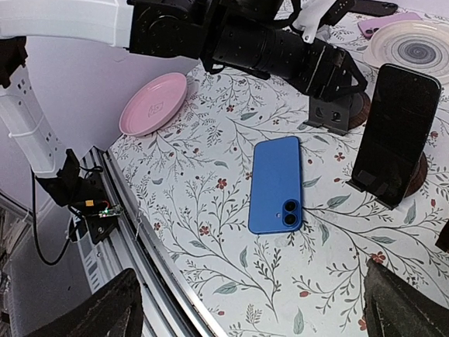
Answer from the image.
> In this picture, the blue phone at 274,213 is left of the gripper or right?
Right
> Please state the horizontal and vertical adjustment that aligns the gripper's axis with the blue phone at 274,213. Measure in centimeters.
Right 3.2 cm, then down 12.7 cm
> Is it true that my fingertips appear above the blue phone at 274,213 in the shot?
No
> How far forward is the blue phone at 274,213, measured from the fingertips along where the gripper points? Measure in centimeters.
20.1 cm
